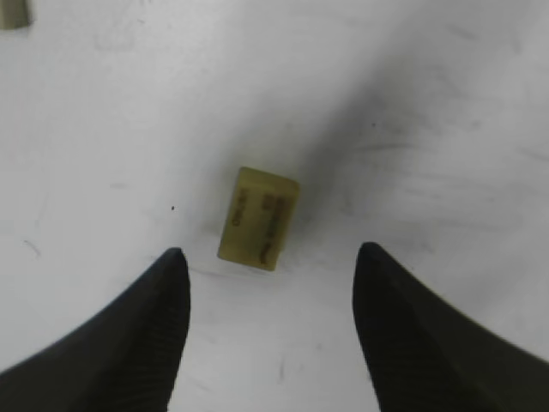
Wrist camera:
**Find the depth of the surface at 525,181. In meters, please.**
0.143 meters from the camera.

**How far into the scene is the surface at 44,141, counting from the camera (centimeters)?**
Its depth is about 14.3 centimeters.

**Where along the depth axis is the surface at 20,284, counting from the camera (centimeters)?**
It's 17.1 centimeters away.

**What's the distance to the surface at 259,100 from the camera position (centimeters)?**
Around 13.4 centimeters.

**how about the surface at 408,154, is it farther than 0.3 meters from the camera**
no

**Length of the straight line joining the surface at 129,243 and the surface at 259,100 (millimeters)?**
The distance is about 74 millimeters.

